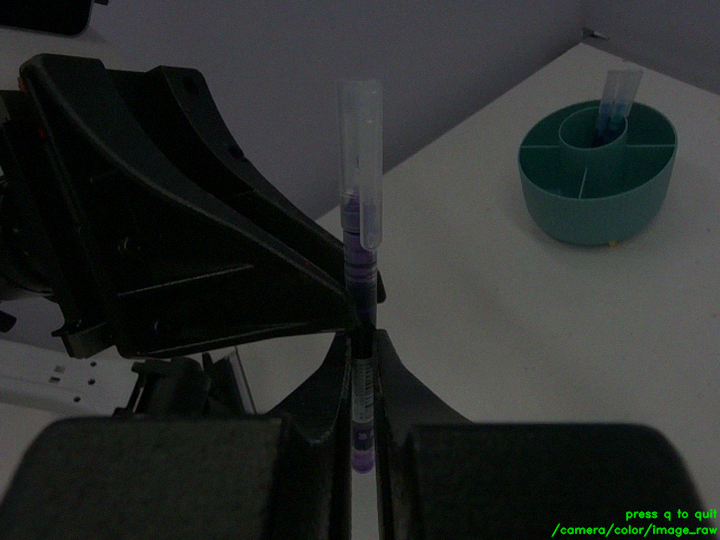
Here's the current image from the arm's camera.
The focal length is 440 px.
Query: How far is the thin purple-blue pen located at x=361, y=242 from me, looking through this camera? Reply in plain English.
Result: Looks like 0.122 m.
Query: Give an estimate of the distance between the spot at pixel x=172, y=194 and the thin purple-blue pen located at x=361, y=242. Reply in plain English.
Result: Around 0.058 m, point to point.
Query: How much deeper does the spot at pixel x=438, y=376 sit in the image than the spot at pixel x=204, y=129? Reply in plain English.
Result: That's about 0.318 m.
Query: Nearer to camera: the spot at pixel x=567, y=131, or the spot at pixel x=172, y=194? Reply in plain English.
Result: The spot at pixel x=172, y=194 is closer to the camera.
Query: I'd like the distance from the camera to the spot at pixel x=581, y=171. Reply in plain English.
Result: 0.448 m or so.
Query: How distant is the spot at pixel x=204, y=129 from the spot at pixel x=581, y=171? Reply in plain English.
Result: Close to 0.401 m.
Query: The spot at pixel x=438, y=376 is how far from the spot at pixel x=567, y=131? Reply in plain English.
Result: 0.293 m
